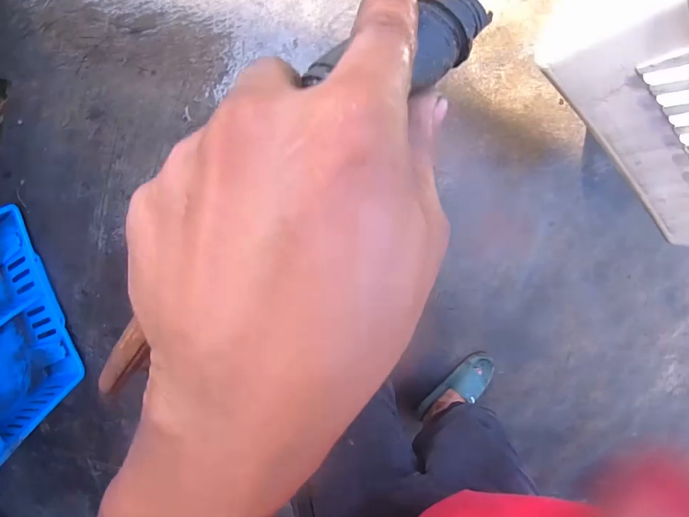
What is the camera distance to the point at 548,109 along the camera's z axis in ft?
3.25

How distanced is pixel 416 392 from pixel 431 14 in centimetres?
112.9

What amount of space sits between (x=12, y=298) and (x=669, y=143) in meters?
1.41

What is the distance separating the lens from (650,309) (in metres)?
1.21

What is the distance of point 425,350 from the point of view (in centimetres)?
114.1

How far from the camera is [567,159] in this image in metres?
1.03

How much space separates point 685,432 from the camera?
55.24 inches

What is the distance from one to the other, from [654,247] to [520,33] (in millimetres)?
781

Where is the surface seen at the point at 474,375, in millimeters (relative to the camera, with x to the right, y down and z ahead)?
(353, 317, 1155)

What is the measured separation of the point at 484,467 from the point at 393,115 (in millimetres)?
653

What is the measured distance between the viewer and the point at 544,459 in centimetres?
129.1

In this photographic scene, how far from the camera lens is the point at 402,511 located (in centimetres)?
47.2

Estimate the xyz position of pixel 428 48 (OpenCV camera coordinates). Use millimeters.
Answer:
(27, -75, 144)

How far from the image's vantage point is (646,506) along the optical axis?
1499 mm

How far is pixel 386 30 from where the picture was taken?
0.11 m

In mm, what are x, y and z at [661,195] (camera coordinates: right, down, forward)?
(546, -133, 641)

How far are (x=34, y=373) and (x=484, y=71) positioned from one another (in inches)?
51.98
